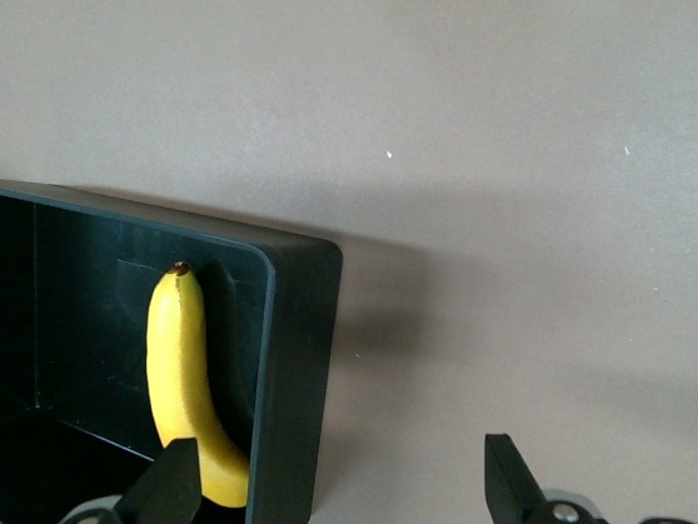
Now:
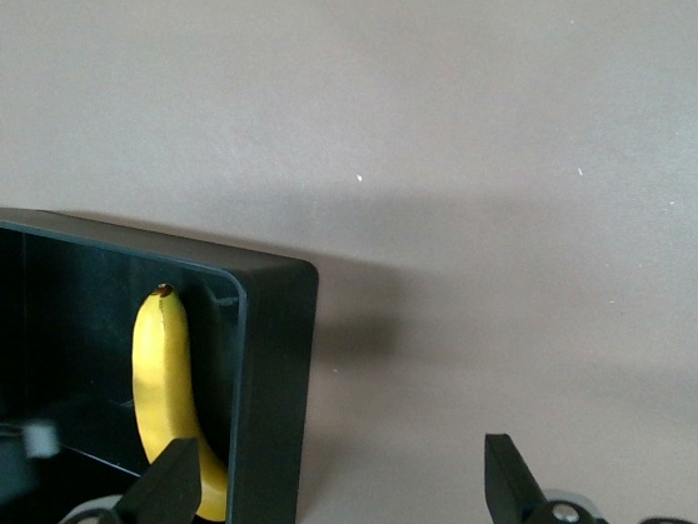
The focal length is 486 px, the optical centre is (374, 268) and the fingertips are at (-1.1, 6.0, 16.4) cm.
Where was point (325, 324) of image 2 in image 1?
[348, 308]
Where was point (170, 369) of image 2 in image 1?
[186, 351]
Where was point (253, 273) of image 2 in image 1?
[281, 249]
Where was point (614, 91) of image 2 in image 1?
[668, 65]
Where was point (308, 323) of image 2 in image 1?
[331, 305]
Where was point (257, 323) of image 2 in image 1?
[283, 302]
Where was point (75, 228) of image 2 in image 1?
[89, 201]
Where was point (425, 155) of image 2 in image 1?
[460, 131]
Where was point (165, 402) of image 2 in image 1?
[180, 385]
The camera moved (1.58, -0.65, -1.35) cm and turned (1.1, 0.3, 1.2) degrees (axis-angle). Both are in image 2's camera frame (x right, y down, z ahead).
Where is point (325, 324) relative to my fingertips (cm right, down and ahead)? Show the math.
In image 1: (348, 308)
Lens distortion: small
Without the rotation = (348, 308) rotated by (-1.1, -0.3, -1.2) degrees = (346, 318)
Parallax in x = 346 - 325 = 21 px
Pixels from centre = 346 - 374 = -28 px
Depth = (focal length × move right - pixels from centre × move ahead) / parallax = (486 × 1.58 - (-28) × (-1.35)) / 21 = (767.88 - 37.8) / 21 = 730.08 / 21 = 34.8 cm
Right of the camera = (x - centre x) × depth / focal length = (325 - 374) × 34.8 / 486 = -3.5 cm
Down from the camera = (y - centre y) × depth / focal length = (324 - 268) × 34.8 / 486 = 4.0 cm
From the fingertips = (right, down, depth) - fingertips = (-3.5, 4.0, 34.8) - (-1.1, 6.0, 16.4) = (-2.4, -2.0, 18.4) cm
Between the fingers? no
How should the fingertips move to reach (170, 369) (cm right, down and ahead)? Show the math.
In image 1: (186, 351)
Lens distortion: small
Without the rotation = (186, 351) rotated by (-1.1, -0.3, -1.2) degrees = (184, 365)
Parallax in x = 184 - 170 = 14 px
Pixels from centre = 184 - 374 = -190 px
Depth = (focal length × move right - pixels from centre × move ahead) / parallax = (486 × 1.58 - (-190) × (-1.35)) / 14 = (767.88 - 256.5) / 14 = 511.38 / 14 = 36.5 cm
Right of the camera ≈ -15.5 cm
Down from the camera ≈ 7.7 cm
From the fingertips = (right, down, depth) - fingertips = (-15.5, 7.7, 36.5) - (-1.1, 6.0, 16.4) = (-14.4, 1.7, 20.1) cm
Between the fingers? no
